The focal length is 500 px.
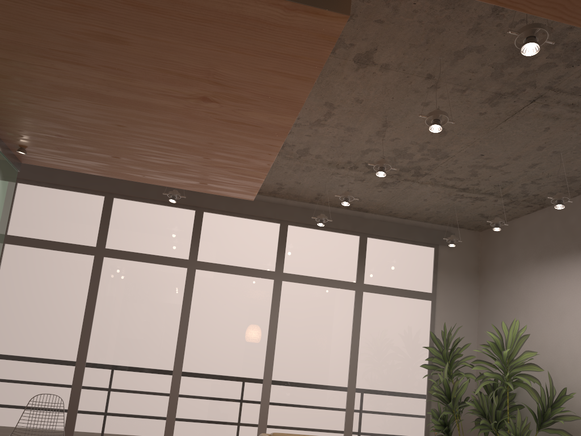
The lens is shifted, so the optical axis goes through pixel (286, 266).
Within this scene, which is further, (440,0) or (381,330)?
(381,330)

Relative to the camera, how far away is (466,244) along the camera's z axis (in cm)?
656

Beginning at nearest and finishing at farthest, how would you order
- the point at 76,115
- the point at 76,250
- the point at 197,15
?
1. the point at 197,15
2. the point at 76,115
3. the point at 76,250

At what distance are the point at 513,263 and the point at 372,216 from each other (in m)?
1.74

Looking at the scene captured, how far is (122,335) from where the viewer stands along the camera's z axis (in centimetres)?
550

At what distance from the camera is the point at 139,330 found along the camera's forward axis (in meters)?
5.54

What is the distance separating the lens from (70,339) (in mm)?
5376

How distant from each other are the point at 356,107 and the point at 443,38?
954 millimetres

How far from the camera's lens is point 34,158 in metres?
3.27

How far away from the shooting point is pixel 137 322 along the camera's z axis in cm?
555

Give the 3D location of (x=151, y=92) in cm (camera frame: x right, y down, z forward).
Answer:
(-61, -78, 224)

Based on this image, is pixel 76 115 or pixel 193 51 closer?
pixel 193 51

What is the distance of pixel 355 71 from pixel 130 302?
3.59 metres

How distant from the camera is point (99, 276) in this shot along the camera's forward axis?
18.1 ft

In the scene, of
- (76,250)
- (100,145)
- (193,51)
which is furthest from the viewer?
(76,250)

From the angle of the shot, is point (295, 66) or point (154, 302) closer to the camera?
point (295, 66)

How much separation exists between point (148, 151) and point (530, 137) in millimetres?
2902

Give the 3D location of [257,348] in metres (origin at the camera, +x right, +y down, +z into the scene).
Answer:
(-0.34, 0.95, 5.78)

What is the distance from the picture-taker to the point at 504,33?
9.08ft

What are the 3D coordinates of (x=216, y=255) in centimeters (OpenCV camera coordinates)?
(-82, -13, 584)

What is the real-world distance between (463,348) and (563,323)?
1.09 m

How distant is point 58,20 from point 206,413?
178 inches

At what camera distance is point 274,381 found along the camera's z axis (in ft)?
18.9
